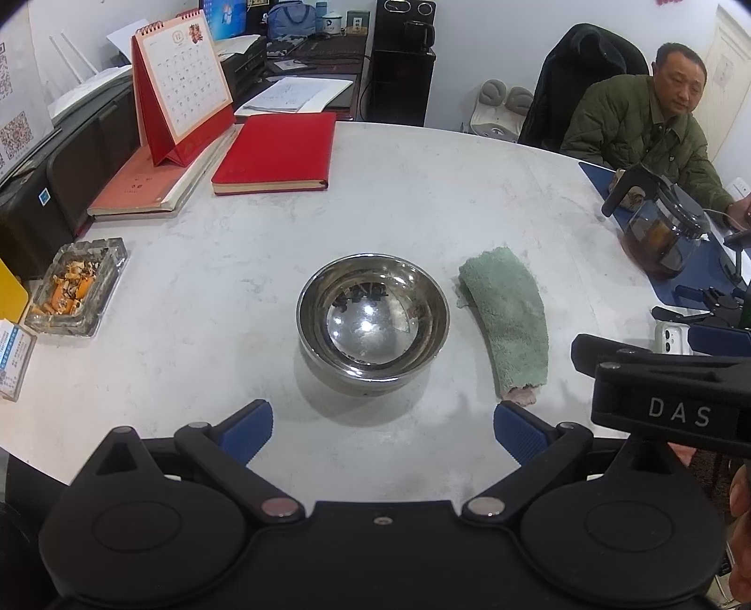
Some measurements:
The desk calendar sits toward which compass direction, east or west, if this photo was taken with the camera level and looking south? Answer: east
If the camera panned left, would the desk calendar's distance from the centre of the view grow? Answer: no
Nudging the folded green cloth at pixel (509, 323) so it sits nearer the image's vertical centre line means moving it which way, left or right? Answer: left
